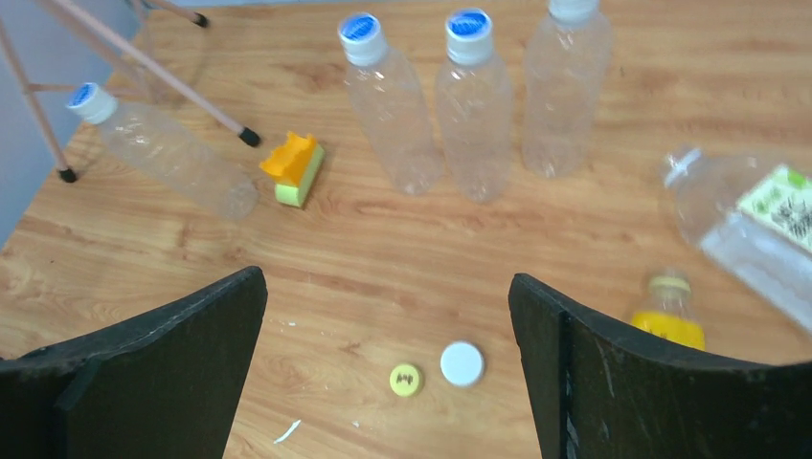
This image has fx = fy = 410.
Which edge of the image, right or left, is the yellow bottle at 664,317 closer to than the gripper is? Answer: Right.
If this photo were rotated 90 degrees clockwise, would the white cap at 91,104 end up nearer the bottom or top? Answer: Top.
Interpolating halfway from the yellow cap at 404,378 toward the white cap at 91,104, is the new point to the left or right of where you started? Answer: Left.
